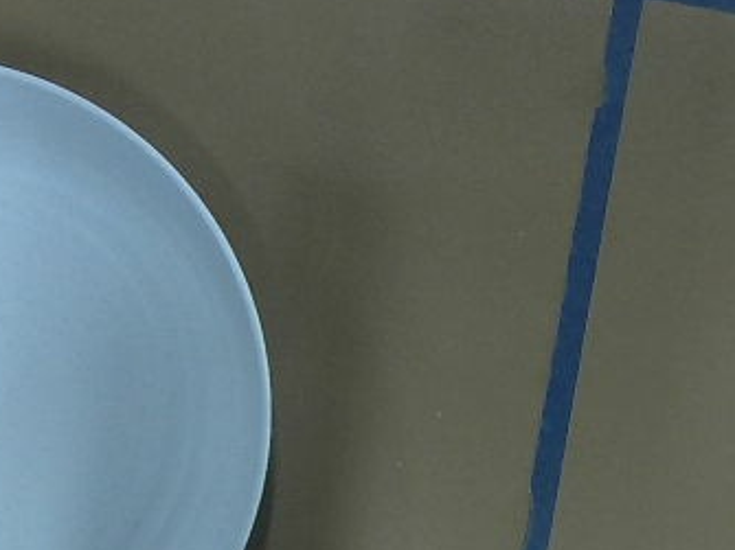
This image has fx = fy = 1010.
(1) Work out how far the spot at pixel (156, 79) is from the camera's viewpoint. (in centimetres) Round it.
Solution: 36 cm
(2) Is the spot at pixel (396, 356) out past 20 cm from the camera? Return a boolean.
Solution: true
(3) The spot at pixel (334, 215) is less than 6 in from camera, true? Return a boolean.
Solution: false
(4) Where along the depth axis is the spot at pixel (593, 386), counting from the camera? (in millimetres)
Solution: 348 mm
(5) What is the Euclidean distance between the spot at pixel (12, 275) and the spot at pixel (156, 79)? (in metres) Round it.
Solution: 0.08 m
